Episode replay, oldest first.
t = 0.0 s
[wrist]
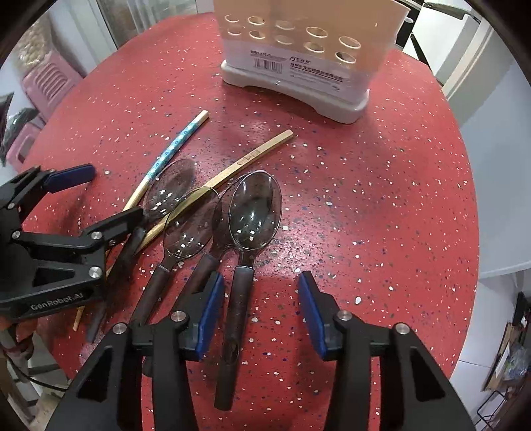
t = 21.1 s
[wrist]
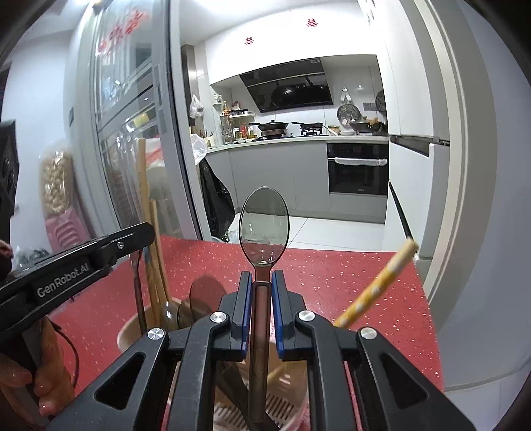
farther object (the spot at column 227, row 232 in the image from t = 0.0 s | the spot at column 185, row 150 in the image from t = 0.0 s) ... spot at column 185, row 150 in the image from t = 0.0 s
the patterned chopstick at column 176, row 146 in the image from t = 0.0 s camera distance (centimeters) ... 15
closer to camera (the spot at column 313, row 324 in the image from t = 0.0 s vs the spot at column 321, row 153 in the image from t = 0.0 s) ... spot at column 313, row 324 in the image from t = 0.0 s
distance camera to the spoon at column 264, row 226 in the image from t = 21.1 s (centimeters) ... 13
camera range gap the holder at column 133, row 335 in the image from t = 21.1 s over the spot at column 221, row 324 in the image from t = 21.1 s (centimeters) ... 7
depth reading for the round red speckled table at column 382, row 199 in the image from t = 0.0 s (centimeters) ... 14
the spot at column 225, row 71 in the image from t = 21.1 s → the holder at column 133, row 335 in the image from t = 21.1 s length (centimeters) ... 246
